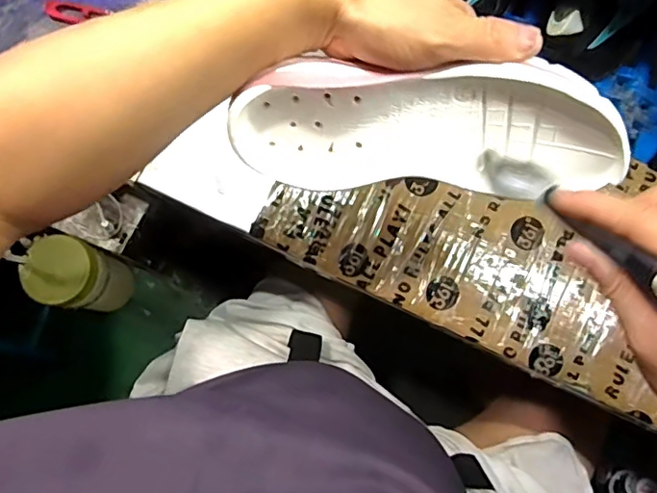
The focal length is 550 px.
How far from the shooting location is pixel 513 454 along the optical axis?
60.1 cm

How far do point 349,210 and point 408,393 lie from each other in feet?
2.490

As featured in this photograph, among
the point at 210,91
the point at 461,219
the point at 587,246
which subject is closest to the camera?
the point at 587,246

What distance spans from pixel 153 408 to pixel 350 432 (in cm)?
12.4

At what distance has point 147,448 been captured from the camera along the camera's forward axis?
0.890 ft

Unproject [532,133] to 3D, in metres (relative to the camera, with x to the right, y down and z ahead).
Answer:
(0.126, -0.070, 0.337)

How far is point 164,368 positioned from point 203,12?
379 millimetres

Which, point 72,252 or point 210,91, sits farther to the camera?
point 72,252

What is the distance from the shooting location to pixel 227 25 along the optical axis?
0.958 feet

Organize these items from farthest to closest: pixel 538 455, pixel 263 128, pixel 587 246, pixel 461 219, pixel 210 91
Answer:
1. pixel 538 455
2. pixel 461 219
3. pixel 263 128
4. pixel 210 91
5. pixel 587 246

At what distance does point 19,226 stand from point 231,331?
288 millimetres

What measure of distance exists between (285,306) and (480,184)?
330 millimetres

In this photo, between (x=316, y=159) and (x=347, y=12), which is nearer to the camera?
(x=347, y=12)

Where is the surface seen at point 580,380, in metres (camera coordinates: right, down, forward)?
(0.241, 0.129, 0.520)

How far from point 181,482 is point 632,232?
0.817ft

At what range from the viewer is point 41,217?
1.071 ft

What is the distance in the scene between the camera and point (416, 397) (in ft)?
3.912

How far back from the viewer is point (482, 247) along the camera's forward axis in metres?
0.540

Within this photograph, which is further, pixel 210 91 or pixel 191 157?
pixel 191 157

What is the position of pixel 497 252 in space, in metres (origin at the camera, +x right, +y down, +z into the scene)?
(0.167, 0.006, 0.538)

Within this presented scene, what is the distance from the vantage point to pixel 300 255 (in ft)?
1.801

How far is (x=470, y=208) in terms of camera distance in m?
0.546

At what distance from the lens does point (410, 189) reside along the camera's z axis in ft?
1.814
